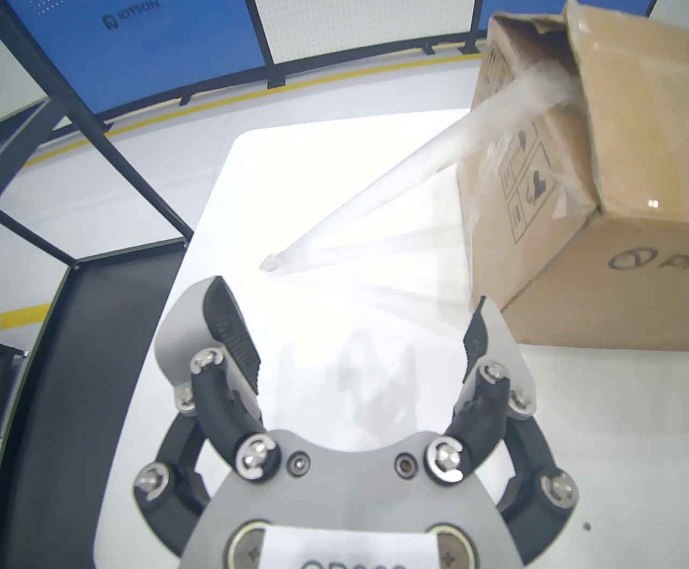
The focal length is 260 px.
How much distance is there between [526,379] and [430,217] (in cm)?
25.8

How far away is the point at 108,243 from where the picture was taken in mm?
1275

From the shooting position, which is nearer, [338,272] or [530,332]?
[530,332]

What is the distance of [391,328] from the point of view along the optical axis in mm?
257

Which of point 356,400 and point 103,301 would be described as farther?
point 103,301

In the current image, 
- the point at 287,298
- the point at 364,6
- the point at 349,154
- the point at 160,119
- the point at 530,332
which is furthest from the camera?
the point at 160,119

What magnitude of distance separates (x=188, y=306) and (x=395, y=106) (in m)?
1.868

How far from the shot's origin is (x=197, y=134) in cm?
173.0

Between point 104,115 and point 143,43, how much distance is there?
2.484 feet

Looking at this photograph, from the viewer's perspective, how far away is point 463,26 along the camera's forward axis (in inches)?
65.47

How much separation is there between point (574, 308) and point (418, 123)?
1.196ft

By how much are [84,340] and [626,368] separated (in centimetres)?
86.4

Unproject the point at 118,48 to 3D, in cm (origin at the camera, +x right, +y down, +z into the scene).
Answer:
(-160.5, -164.0, 158.6)

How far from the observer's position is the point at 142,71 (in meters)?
1.741

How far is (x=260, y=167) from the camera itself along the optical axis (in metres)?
0.406

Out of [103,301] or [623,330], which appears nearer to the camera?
[623,330]

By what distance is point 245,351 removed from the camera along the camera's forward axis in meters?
0.108

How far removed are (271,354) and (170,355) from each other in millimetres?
183

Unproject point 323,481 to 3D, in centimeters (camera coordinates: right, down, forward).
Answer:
(-0.6, 4.4, 5.6)

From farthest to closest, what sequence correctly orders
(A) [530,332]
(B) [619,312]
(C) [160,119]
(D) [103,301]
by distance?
(C) [160,119]
(D) [103,301]
(A) [530,332]
(B) [619,312]

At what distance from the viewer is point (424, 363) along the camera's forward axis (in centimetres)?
23.7

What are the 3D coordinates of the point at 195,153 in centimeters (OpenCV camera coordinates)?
(-100.2, -85.7, 162.1)

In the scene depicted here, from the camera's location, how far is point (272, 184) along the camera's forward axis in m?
0.384
